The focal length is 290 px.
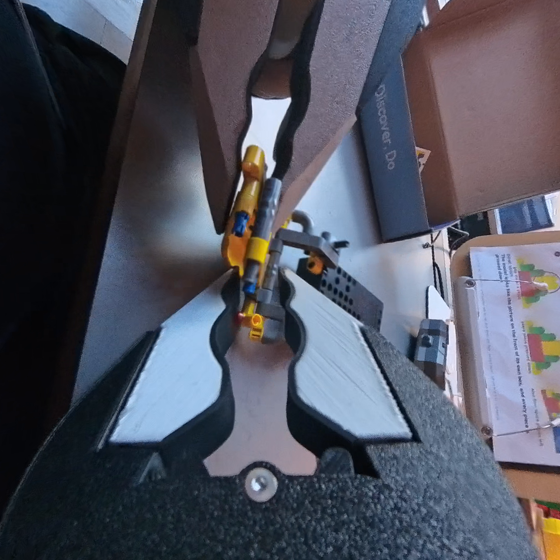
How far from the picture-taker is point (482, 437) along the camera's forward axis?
36.3 cm

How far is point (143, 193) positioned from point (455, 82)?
1.936 ft

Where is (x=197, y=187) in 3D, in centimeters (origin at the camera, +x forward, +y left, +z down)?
(16.5, 4.8, -5.2)

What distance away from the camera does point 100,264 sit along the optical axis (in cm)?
11.7

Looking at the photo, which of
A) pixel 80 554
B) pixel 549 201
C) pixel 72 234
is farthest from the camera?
pixel 549 201

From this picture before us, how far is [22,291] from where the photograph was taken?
11.7cm

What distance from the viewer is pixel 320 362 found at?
82 mm

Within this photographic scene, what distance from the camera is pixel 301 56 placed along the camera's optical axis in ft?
0.39

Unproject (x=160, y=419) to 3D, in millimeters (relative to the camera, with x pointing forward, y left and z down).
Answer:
(63, 28, 33)

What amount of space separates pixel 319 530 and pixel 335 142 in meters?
0.13

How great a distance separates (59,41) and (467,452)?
0.37 meters

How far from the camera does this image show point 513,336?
397 mm

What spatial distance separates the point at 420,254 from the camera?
1.753 feet

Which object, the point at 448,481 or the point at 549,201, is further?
the point at 549,201

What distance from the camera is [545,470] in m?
0.35

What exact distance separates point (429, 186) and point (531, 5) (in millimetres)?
287

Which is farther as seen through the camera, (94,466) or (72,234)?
(72,234)

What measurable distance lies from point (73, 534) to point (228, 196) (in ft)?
0.35

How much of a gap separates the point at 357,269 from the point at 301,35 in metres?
0.23

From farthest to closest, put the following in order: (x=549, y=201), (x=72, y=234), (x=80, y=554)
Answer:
1. (x=549, y=201)
2. (x=72, y=234)
3. (x=80, y=554)

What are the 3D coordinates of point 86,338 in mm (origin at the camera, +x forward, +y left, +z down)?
(107, 77, 24)

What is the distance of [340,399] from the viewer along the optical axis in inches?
2.80

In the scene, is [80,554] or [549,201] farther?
[549,201]
